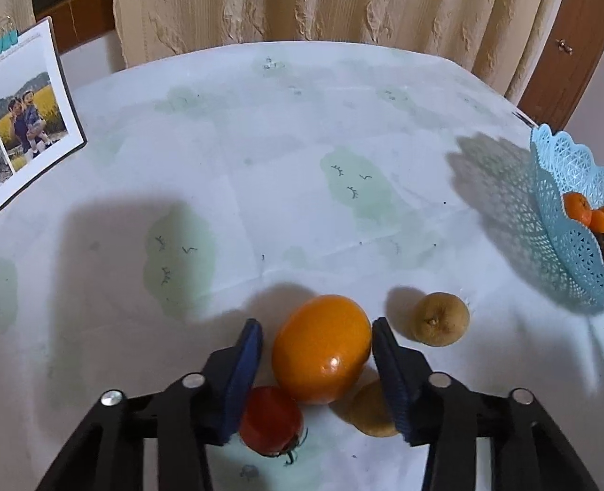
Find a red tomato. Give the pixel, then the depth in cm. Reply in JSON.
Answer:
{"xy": [270, 421], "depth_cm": 8.8}

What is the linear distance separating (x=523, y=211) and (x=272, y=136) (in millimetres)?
216

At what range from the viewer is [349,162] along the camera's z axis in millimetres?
199

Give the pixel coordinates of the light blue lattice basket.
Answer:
(602, 228)

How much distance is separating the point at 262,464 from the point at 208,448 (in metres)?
0.023

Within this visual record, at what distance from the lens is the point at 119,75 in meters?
0.241

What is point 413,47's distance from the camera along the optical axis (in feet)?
1.966

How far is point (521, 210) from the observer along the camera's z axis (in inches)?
7.47

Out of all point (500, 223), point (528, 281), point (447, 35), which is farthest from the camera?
point (447, 35)

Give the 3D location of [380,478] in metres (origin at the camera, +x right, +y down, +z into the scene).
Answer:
(0.031, 0.098, 0.089)

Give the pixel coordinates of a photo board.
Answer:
(5, 129)

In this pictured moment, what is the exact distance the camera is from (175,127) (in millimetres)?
215

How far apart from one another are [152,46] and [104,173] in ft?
1.353

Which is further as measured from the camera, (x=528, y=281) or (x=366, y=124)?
(x=366, y=124)

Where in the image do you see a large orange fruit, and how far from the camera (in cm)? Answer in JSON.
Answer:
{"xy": [322, 348], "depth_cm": 9.5}

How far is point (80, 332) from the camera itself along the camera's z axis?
0.115 m

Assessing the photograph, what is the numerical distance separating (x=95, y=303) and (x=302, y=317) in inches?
4.52

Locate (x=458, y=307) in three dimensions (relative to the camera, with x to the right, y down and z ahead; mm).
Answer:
(71, 28, 115)

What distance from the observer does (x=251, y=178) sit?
183mm

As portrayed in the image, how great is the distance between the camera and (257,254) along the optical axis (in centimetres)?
15.1

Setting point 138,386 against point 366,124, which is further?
point 366,124
